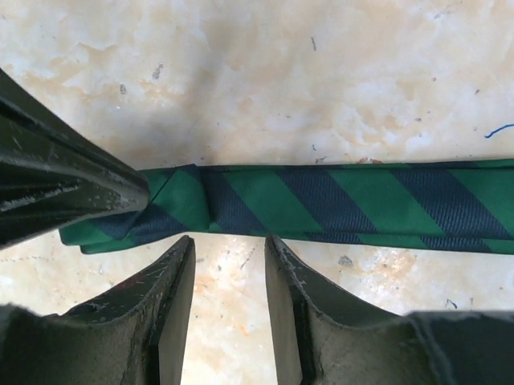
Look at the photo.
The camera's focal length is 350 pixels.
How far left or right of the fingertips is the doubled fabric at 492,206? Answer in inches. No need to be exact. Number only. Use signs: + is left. -5
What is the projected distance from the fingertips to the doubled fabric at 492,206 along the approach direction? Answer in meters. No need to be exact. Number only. 0.02
